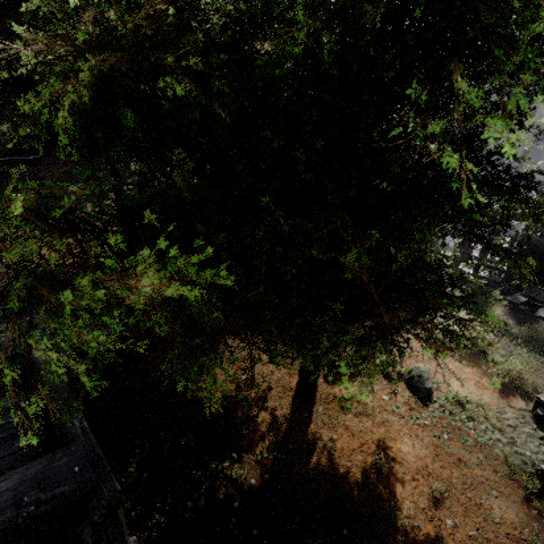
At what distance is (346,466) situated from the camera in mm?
8649

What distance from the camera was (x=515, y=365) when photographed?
40.7 feet

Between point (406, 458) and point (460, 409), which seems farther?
point (460, 409)

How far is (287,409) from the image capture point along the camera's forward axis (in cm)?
997

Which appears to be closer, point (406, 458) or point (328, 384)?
point (406, 458)

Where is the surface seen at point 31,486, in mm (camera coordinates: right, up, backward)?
(-2223, -2006, -3884)

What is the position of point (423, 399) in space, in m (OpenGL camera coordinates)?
(3.98, -3.37, -10.78)

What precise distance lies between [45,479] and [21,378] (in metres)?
1.85

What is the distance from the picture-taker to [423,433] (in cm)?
969

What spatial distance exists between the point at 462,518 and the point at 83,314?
821 centimetres

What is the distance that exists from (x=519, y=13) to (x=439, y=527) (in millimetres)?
8171

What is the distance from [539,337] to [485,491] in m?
7.54

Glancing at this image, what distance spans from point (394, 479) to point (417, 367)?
3.62m

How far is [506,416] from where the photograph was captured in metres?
10.5

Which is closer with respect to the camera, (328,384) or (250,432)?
(250,432)

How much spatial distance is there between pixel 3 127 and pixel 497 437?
3695 cm

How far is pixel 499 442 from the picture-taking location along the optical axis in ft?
31.6

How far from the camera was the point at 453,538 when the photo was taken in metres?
7.43

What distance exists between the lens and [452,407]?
34.6ft

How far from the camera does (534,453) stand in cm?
944

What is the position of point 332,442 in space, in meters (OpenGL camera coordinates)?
(1.36, -3.85, -9.19)
